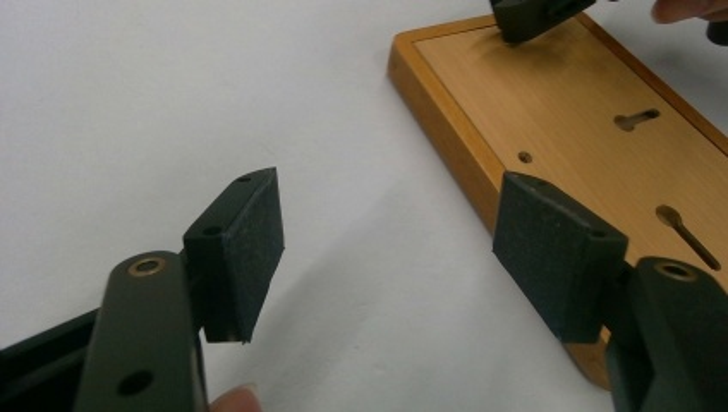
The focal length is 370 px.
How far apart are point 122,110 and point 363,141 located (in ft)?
0.354

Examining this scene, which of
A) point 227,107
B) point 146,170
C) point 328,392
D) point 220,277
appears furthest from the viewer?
point 227,107

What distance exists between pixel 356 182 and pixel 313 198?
2.0 cm

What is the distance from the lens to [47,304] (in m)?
0.121

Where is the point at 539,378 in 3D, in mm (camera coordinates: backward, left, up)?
(-128, -61, -59)

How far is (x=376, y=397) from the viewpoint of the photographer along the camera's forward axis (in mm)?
119

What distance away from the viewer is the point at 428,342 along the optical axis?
5.10 inches

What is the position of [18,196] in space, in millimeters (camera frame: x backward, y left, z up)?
(-139, 130, 4)

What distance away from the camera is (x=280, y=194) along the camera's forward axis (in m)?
0.153

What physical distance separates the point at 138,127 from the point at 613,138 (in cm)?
20.8

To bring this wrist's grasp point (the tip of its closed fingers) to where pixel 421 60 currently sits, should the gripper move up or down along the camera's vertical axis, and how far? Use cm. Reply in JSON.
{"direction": "up", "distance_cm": 6.4}

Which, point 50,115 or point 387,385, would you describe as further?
point 50,115

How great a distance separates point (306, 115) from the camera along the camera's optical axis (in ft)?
0.578

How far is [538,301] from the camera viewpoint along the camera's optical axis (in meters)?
0.087

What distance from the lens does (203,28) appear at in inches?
7.84

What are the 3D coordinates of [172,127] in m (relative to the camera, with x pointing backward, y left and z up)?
(-0.163, 0.084, 0.035)

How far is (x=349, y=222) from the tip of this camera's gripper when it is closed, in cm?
4.5

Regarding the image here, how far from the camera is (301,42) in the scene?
20.3cm

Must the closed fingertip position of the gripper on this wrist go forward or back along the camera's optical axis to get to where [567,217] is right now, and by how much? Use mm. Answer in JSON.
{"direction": "back", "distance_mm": 30}

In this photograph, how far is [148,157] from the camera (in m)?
0.154

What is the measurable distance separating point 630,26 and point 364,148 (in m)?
0.219

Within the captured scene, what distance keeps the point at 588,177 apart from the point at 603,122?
37mm

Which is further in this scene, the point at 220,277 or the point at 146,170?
the point at 146,170

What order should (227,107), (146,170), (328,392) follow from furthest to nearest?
1. (227,107)
2. (146,170)
3. (328,392)

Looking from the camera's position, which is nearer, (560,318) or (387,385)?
(560,318)

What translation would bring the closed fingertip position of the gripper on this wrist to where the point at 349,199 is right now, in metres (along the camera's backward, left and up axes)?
(-0.048, 0.011, -0.002)

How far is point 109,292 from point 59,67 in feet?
0.553
